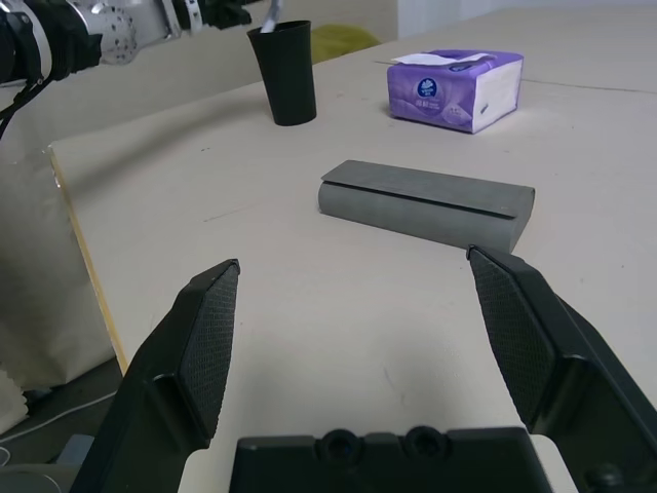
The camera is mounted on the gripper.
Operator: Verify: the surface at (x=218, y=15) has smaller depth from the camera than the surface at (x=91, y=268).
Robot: no
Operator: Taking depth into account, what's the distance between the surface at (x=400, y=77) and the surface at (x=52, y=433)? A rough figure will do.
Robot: approx 121 cm
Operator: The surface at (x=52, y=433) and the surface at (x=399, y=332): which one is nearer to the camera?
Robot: The surface at (x=399, y=332) is nearer the lens.
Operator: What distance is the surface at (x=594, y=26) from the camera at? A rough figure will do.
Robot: Roughly 78 cm from the viewpoint.
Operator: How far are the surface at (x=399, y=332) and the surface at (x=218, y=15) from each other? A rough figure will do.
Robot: About 42 cm.
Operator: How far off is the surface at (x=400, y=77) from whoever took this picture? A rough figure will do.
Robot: Its depth is about 47 cm.
